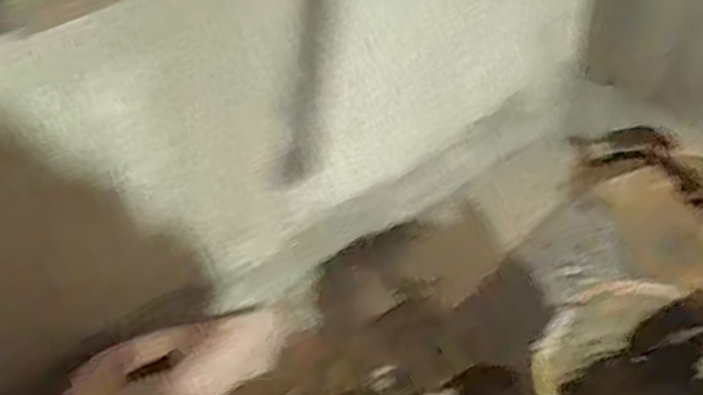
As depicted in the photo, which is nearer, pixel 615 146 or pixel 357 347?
pixel 357 347

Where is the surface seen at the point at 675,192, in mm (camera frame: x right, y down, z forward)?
(550, -7, 1308)

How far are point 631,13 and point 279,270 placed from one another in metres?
0.891

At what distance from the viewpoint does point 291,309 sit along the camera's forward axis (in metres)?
1.138

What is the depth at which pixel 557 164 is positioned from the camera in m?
1.499

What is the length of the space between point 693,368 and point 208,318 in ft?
1.989

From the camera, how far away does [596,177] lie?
1440mm

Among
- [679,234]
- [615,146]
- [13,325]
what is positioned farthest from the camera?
[615,146]

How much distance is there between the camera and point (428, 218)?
1.256m

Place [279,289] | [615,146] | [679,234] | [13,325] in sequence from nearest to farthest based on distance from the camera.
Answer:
[13,325] → [279,289] → [679,234] → [615,146]

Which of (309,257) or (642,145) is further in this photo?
(642,145)

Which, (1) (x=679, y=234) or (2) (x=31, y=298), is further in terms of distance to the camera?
(1) (x=679, y=234)

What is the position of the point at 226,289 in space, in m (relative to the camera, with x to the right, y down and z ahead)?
(-0.160, 0.123, 1.088)

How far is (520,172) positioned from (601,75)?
351 mm

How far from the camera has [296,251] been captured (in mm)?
1149

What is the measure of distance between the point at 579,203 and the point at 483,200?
21.2 centimetres

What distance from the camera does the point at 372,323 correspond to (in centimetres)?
115.8

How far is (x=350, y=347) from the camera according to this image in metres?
1.140

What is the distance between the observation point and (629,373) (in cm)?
88.7

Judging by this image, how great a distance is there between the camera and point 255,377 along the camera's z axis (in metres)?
1.081

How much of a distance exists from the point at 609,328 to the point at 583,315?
0.034 metres

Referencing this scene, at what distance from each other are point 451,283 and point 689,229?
41.6cm

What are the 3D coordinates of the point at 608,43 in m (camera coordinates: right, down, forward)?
(0.531, -0.318, 1.613)
